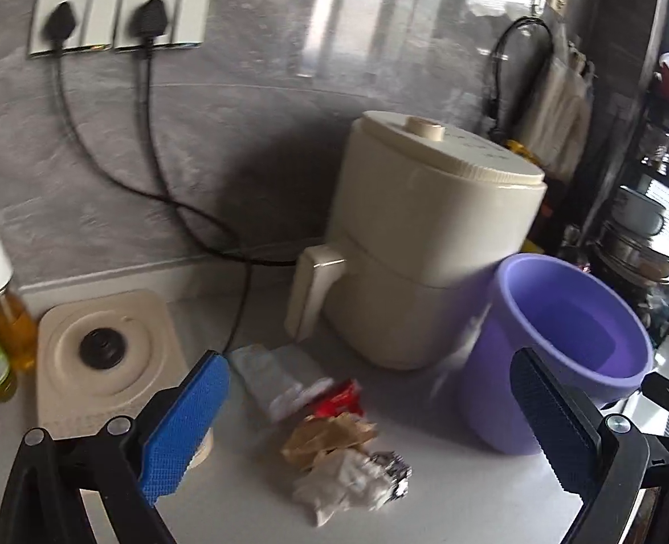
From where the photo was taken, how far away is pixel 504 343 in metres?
0.278

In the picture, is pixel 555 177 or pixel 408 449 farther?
pixel 555 177

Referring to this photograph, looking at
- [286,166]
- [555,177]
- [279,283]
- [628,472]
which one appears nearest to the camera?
[628,472]

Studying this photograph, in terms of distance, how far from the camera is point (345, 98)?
40.0 cm

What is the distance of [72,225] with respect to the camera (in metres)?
0.303

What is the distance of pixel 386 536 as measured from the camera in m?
0.236

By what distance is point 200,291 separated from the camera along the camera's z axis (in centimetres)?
43.6

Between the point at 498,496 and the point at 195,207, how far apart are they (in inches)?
17.97

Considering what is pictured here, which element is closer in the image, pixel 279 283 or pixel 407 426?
pixel 407 426

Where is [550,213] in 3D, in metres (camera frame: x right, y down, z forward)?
(0.517, -0.137, 0.719)

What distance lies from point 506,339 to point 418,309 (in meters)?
0.099

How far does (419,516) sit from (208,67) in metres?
0.472

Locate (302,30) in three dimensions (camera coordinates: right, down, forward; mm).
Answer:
(-41, -261, 316)

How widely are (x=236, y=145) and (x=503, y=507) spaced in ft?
1.571

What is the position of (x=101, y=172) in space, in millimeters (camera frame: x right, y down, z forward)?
(-244, -97, 293)

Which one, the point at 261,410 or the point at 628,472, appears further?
the point at 261,410

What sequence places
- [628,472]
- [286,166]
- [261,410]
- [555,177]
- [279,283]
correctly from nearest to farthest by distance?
[628,472]
[261,410]
[286,166]
[279,283]
[555,177]

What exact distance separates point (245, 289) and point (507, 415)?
355 mm

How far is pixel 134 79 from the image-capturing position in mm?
259

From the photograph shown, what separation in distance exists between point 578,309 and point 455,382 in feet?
0.590

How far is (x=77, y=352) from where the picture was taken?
0.940 feet

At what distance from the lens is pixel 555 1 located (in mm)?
443

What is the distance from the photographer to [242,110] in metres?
0.343
